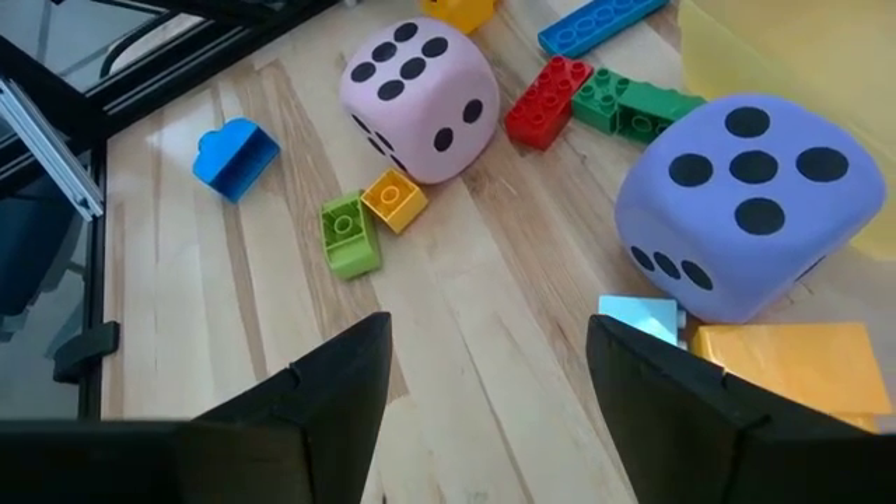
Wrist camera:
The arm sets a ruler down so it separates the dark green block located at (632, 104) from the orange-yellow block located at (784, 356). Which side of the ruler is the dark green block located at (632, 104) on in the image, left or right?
Left.
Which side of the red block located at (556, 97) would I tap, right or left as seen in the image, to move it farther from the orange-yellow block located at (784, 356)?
Right.
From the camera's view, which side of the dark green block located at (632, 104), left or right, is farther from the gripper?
Right.
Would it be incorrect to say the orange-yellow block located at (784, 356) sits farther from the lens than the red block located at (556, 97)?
Yes.
